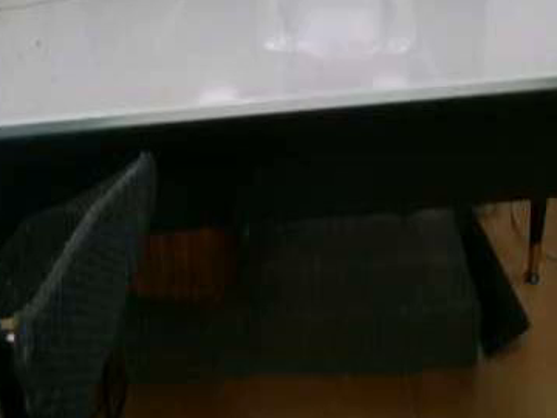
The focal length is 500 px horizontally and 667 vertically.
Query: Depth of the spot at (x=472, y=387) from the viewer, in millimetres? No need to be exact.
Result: 1010 millimeters
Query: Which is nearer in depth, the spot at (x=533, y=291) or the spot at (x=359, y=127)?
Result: the spot at (x=359, y=127)
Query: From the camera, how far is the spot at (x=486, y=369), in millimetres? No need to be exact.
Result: 1035 millimeters
